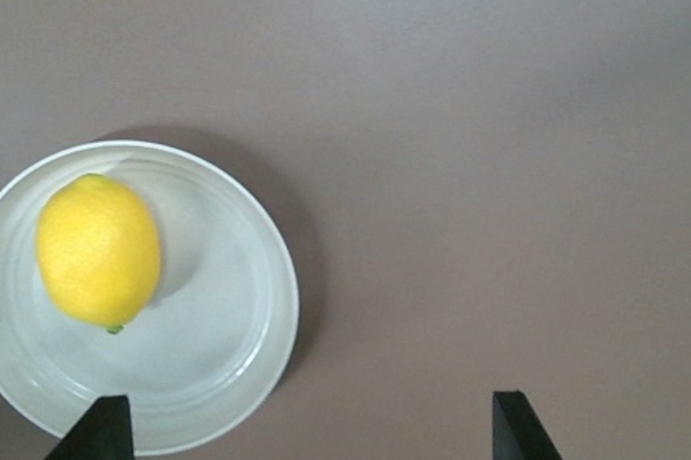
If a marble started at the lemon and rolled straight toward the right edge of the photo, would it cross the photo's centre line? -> yes
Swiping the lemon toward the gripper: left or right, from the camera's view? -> right
